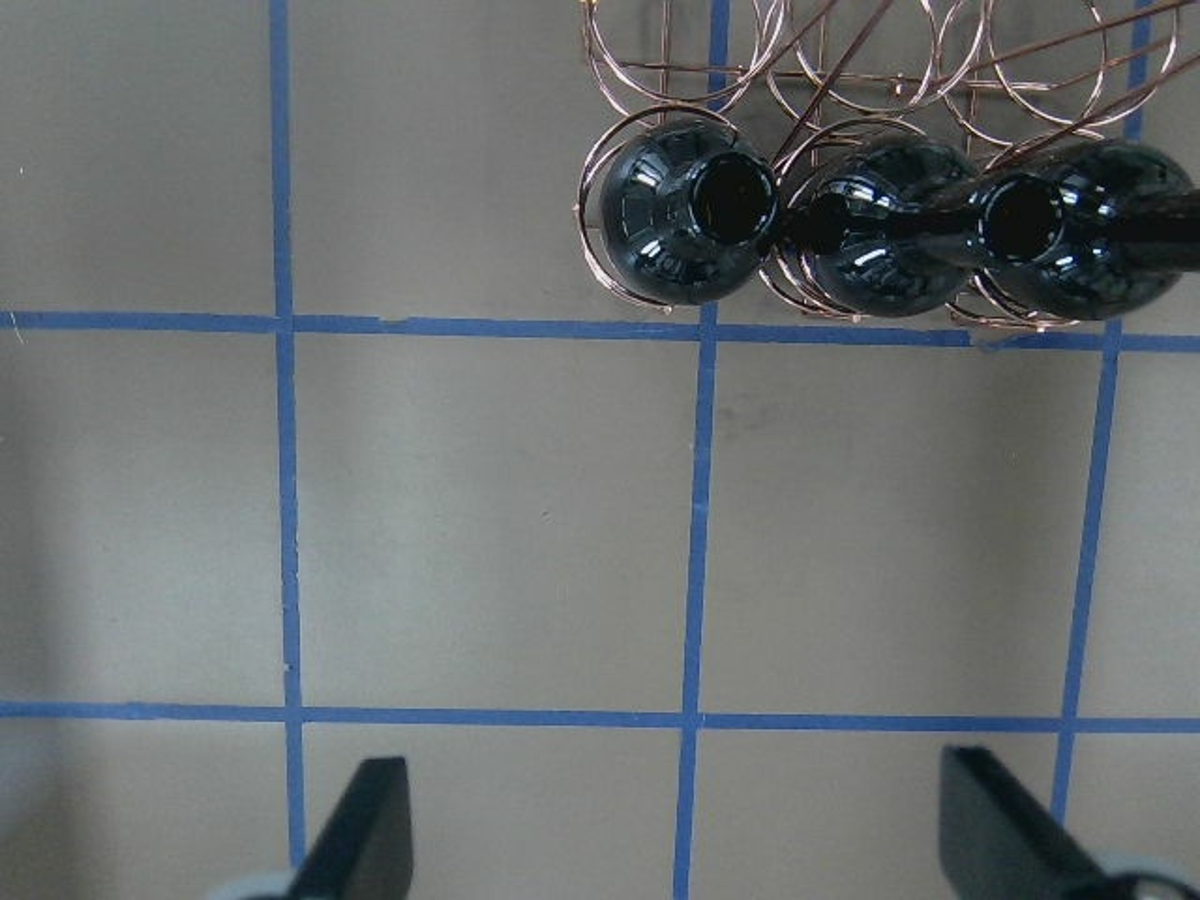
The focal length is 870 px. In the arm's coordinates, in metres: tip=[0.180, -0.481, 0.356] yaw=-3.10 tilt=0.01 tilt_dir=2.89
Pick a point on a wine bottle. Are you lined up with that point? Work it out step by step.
Wine bottle: at (689, 201)
Going straight down, the gripper lands at: (622, 491)
Gap right in the picture ≈ 0.014 m
Gap up in the picture ≈ 0.121 m
Picture right, in the arm's axes = (cos(yaw), sin(yaw)) = (cos(-3.10), sin(-3.10)) = (-0.999, -0.042)
Picture up, in the arm's axes = (-sin(yaw), cos(yaw)) = (0.042, -0.999)
Move = gap right × picture right + gap up × picture up = 0.014 × (-0.999, -0.042) + 0.121 × (0.042, -0.999) = (-0.009, -0.121) m
Goal = tip + move = (0.180, -0.481) + (-0.009, -0.121) = (0.171, -0.602) m
Distance to move = √((-0.009)² + (-0.121)²) = 0.121 m
Lined up (within 0.02 m)? 0.121 ≥ 0.02, so no
